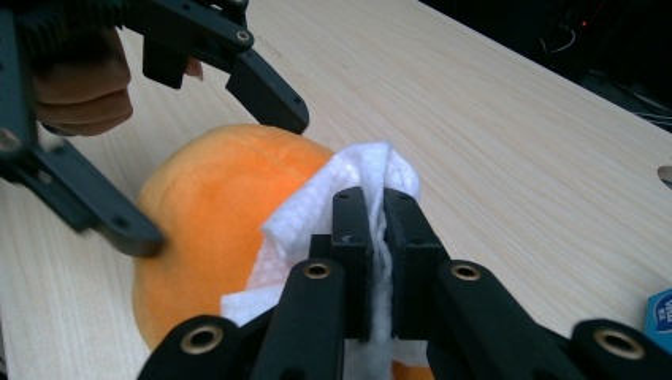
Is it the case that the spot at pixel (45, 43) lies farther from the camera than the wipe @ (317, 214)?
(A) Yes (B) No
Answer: A
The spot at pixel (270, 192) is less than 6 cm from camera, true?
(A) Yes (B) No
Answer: B
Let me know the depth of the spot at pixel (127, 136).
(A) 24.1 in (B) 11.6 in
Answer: B
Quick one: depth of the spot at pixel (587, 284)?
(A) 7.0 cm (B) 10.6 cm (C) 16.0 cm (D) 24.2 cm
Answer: D
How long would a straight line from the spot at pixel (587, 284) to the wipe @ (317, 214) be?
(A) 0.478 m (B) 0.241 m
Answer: B
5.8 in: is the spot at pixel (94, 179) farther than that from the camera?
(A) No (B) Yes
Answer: A
